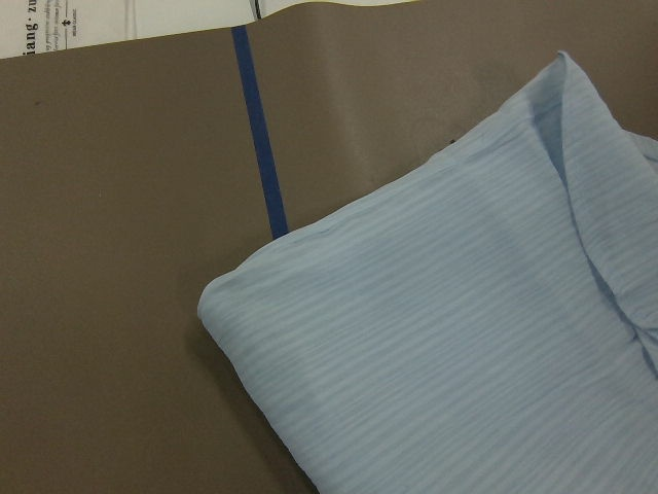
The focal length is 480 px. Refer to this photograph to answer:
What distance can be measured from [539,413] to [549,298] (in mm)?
65

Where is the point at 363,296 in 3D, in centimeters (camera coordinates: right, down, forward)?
(1.9, 2.7, 27.4)

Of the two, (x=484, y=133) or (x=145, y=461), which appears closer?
(x=145, y=461)

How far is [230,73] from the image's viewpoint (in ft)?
1.045

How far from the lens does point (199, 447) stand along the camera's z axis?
0.803 feet

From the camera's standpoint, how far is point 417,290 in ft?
0.907

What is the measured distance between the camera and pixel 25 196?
28.4 cm

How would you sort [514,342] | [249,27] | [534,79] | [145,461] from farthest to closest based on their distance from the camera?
[249,27], [534,79], [514,342], [145,461]

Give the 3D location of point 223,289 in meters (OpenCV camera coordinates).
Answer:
(-0.058, 0.022, 0.262)

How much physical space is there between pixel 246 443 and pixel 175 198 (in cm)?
14.6

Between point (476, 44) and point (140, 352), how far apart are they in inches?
11.71

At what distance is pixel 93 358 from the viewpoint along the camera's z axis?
25.6 cm

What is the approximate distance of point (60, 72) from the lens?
1.024 ft

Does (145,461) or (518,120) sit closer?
(145,461)

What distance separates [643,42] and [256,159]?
29.3 cm

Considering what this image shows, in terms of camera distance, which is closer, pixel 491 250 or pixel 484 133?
pixel 491 250

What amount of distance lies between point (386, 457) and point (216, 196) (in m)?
0.176

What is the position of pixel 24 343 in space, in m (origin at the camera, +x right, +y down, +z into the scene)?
(-0.165, 0.050, 0.257)

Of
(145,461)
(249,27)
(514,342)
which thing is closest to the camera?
(145,461)

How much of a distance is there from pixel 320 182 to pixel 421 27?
143mm

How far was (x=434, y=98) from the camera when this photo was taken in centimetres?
32.1

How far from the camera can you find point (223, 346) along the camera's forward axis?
0.257 m

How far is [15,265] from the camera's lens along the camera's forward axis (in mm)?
271
